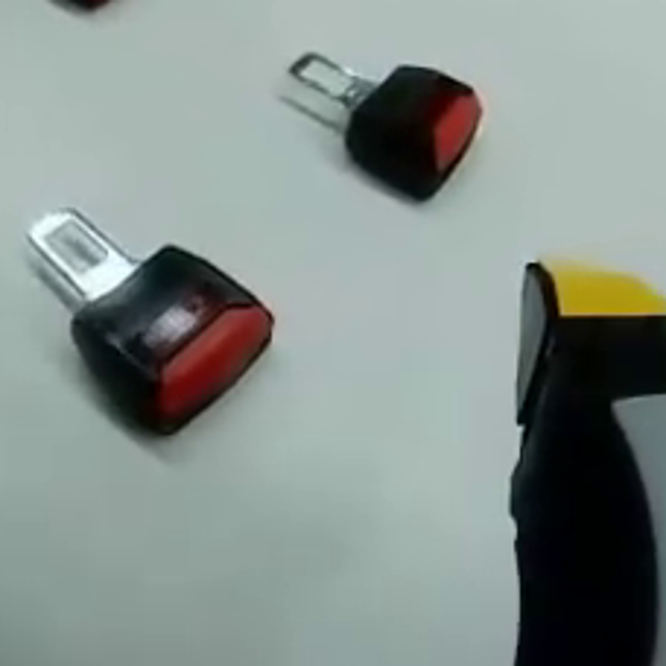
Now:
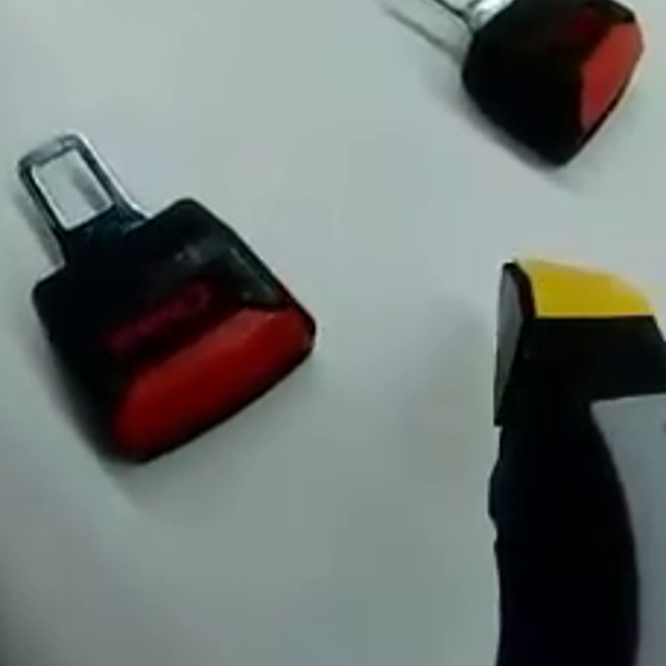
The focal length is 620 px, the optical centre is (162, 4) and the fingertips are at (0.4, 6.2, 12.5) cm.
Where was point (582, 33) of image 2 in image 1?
[433, 105]
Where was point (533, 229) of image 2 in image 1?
[409, 246]
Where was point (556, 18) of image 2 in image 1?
[413, 96]
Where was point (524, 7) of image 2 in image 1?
[388, 89]
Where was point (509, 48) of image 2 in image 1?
[379, 118]
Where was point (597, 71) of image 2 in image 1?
[446, 131]
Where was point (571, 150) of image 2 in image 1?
[431, 189]
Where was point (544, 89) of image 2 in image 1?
[408, 145]
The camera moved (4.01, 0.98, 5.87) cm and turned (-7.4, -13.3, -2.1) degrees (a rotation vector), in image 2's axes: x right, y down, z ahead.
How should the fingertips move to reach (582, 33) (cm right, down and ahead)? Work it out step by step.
In image 1: (433, 105)
Lens distortion: too large to triangulate
Estimated depth ≈ 14.8 cm
Right of the camera ≈ 12.1 cm
Down from the camera ≈ 0.8 cm
Offset = (right, down, depth) - fingertips = (12.1, 0.8, 14.8) - (0.4, 6.2, 12.5) = (11.7, -5.4, 2.3) cm
Would closing now pinch that exact spot? no
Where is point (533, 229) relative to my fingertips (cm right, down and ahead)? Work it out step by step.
In image 1: (409, 246)
Lens distortion: too large to triangulate
Estimated depth ≈ 13.6 cm
Right of the camera ≈ 9.9 cm
Down from the camera ≈ 6.0 cm
Offset = (right, down, depth) - fingertips = (9.9, 6.0, 13.6) - (0.4, 6.2, 12.5) = (9.5, -0.2, 1.1) cm
Would closing now pinch that exact spot? no
